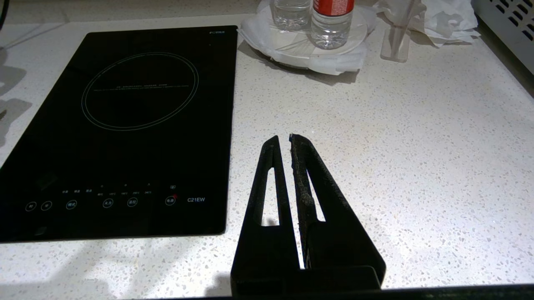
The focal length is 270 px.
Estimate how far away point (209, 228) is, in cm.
30.8
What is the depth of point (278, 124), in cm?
40.1
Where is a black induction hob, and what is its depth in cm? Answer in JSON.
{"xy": [114, 172], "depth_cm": 35.5}
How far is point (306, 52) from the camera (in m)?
0.449
